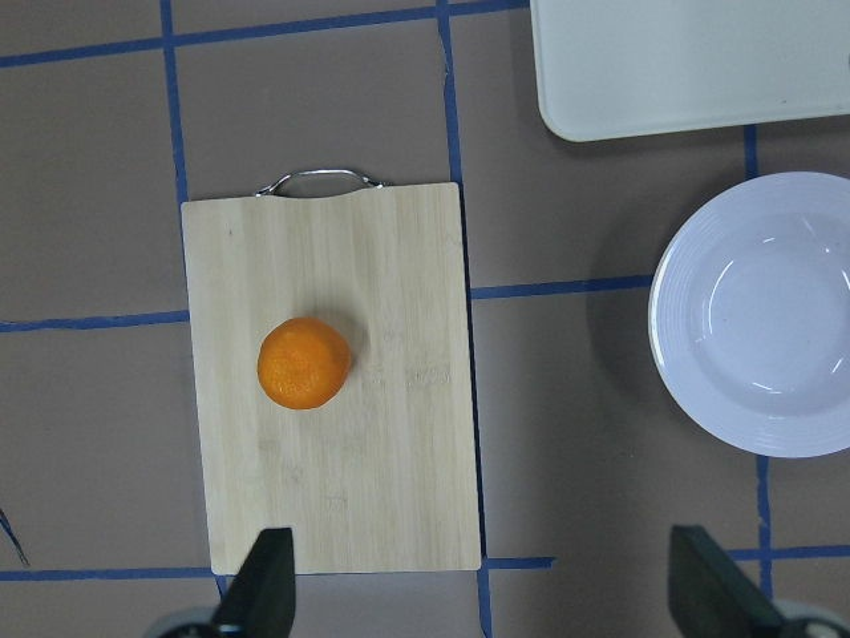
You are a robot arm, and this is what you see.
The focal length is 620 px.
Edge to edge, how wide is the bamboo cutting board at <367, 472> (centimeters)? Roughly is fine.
24

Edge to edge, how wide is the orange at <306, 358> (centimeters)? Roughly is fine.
7

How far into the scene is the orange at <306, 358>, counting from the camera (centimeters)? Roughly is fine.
47

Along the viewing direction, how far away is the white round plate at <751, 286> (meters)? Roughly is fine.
0.50

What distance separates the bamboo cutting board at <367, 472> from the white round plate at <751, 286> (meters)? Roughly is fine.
0.36

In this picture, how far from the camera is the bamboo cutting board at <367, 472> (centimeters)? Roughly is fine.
54

